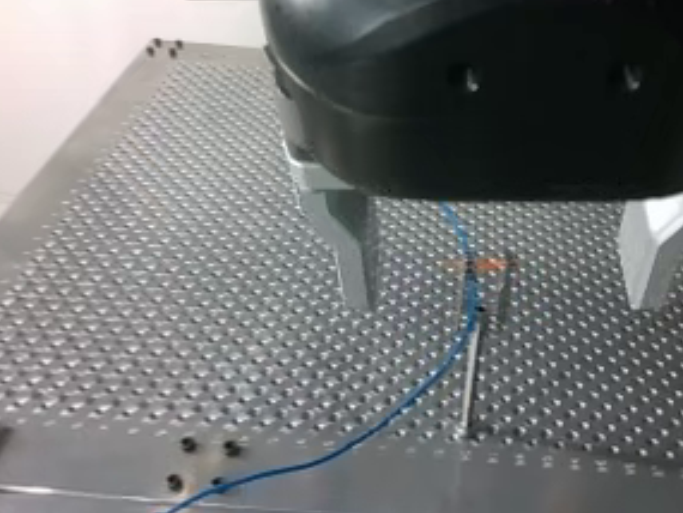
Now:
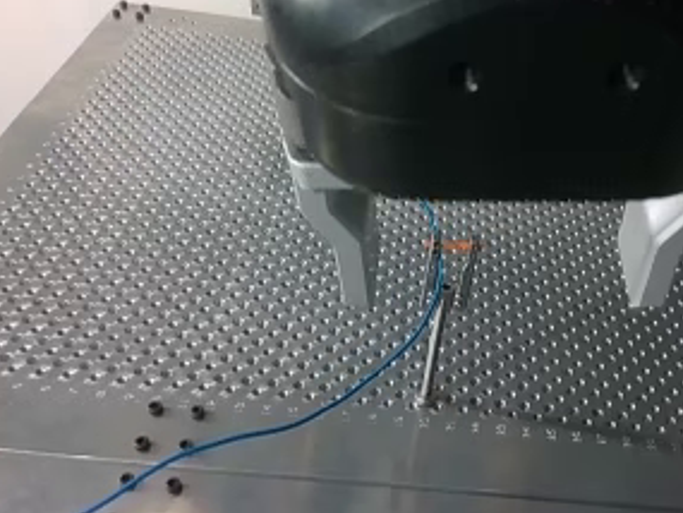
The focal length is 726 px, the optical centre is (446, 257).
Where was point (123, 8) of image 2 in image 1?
[156, 45]
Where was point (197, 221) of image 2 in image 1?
[231, 252]
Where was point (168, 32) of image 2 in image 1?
[201, 66]
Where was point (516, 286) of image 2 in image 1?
[558, 308]
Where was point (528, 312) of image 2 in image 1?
[572, 335]
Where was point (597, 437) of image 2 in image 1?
[653, 468]
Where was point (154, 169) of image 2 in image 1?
[188, 201]
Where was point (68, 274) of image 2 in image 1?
[101, 309]
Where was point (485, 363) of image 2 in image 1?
[528, 390]
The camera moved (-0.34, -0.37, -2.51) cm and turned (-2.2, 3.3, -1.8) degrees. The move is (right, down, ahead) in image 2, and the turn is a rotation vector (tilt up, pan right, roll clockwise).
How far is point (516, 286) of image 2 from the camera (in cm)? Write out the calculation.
In image 1: (558, 308)
Lens distortion: small
Without the rotation = (558, 308) rotated by (2.2, -3.3, 1.8) degrees = (514, 283)
Disparity in y = 283 - 286 = -3 px, too small to triangulate
Estimated depth ≈ 69.0 cm
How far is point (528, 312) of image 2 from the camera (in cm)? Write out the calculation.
In image 1: (572, 335)
Lens distortion: small
Without the rotation = (572, 335) rotated by (2.2, -3.3, 1.8) degrees = (527, 310)
Disparity in y = 310 - 312 = -2 px, too small to triangulate
Estimated depth ≈ 66.4 cm
